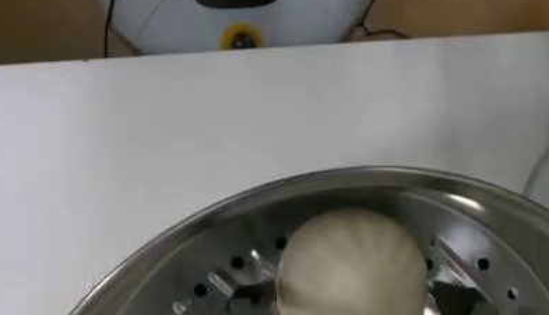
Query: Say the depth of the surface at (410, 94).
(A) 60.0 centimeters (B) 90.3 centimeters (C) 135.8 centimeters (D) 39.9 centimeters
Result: D
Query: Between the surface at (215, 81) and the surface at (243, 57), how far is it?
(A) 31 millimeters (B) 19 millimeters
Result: A
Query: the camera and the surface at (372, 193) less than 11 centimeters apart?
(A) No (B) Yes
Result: A
